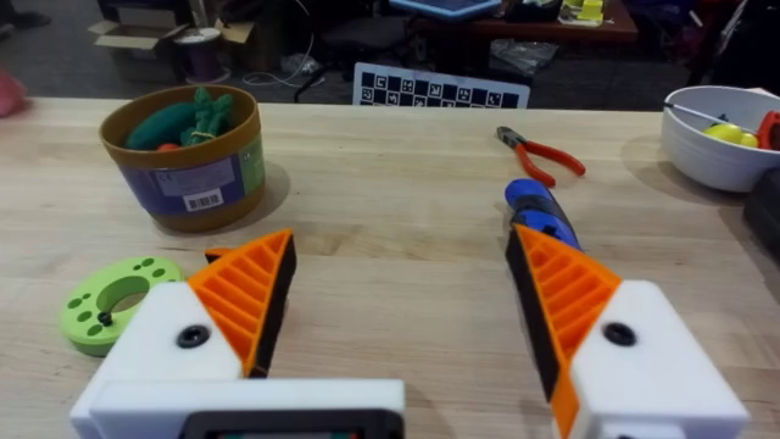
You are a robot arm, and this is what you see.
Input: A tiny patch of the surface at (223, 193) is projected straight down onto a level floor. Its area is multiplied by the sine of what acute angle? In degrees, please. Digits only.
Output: 6
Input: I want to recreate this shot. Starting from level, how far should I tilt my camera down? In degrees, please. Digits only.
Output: 40
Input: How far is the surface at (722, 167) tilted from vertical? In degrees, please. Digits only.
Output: 23
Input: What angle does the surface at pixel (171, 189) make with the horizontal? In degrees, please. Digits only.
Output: 86
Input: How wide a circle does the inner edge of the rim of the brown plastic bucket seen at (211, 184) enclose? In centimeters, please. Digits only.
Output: 14
